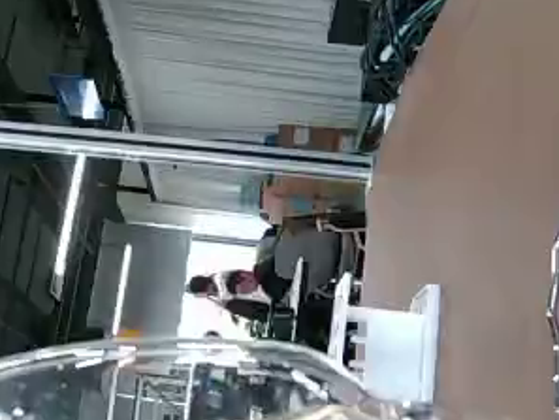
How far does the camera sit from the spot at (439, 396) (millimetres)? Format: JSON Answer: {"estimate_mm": 681}
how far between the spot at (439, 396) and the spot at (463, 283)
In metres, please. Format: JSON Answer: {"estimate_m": 0.114}
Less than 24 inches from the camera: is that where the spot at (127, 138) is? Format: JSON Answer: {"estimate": false}
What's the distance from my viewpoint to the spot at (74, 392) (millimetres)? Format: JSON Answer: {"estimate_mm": 132}
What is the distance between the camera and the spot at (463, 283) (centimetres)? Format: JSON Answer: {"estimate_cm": 65.1}
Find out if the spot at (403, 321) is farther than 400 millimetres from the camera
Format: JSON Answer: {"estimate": true}
